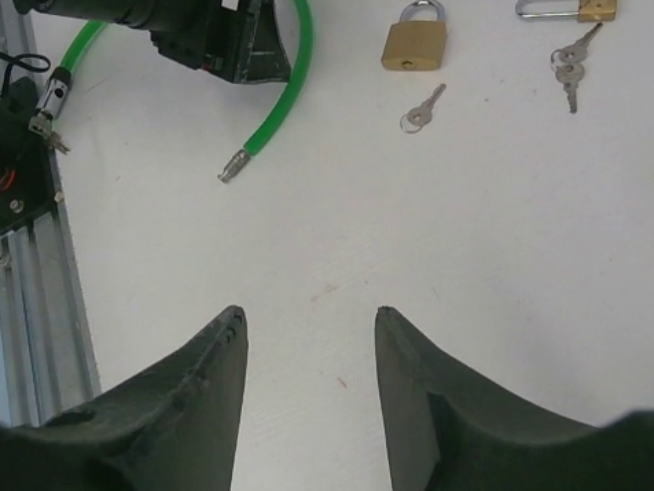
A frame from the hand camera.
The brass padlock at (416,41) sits 0.44 meters from the camera.
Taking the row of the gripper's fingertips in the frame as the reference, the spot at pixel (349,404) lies below it.
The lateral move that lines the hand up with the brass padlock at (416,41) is 0.08 meters to the right.
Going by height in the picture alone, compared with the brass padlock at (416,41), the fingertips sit lower.
